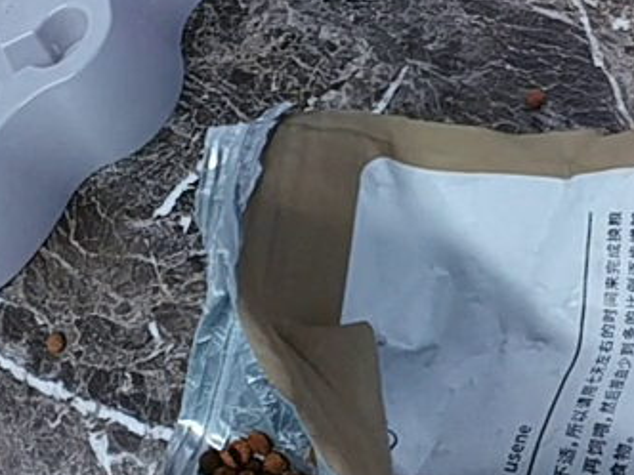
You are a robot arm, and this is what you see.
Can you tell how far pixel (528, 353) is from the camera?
Roughly 19.7 cm.
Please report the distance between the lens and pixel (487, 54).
It's roughly 27.1 cm from the lens.
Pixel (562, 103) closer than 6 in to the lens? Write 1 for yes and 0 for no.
0
